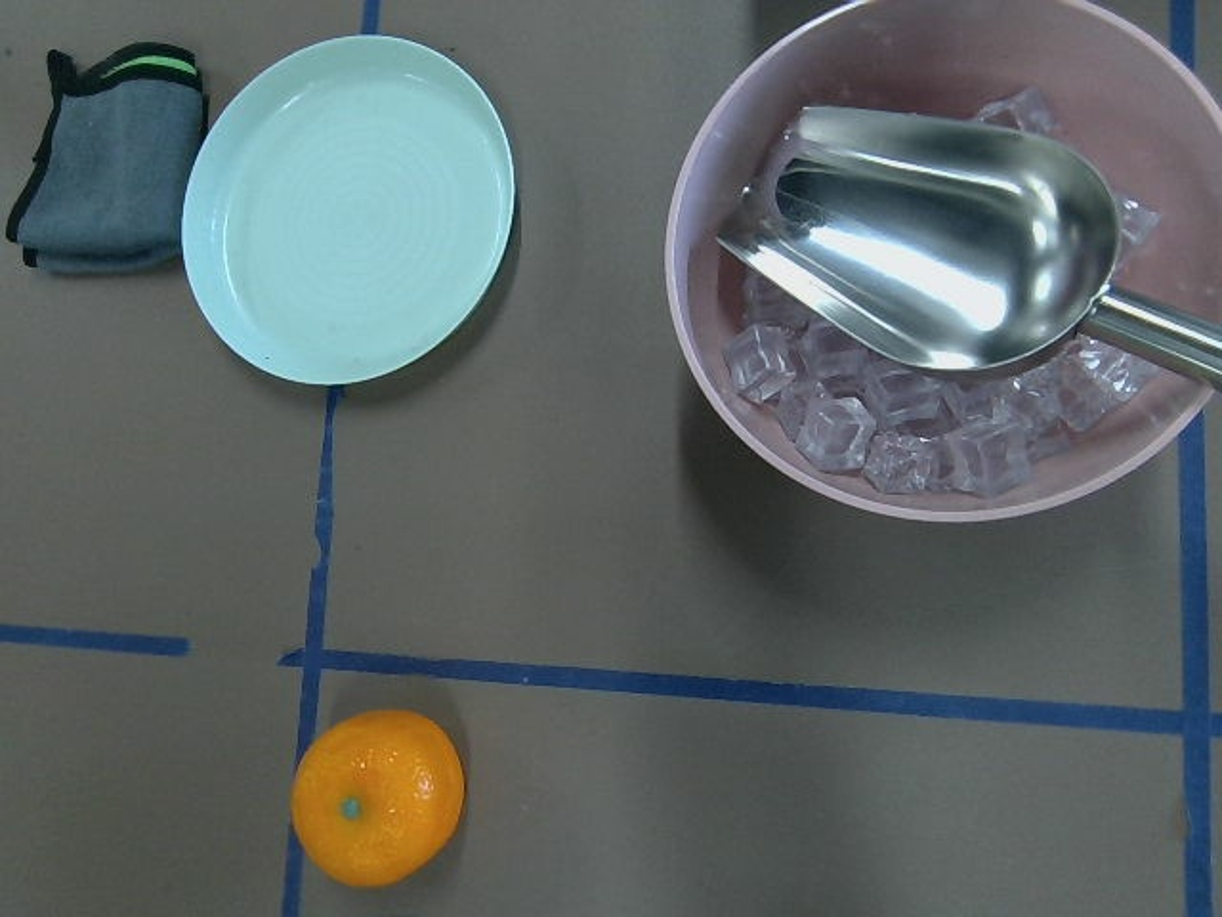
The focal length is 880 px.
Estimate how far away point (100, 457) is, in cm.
49.2
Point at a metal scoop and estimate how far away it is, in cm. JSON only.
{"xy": [957, 243], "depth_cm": 33.4}
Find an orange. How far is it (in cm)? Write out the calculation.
Location: (379, 791)
Endpoints: (293, 798), (463, 798)
Span in the image = 463 - 293 = 170 px
Actual span ≈ 7.4 cm
Depth = focal length · actual span / span in the image = 880 · 7.4 / 170 = 38.3 cm
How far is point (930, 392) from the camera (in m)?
0.35
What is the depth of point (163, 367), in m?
0.49
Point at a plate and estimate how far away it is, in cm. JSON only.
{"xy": [350, 205], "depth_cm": 47.5}
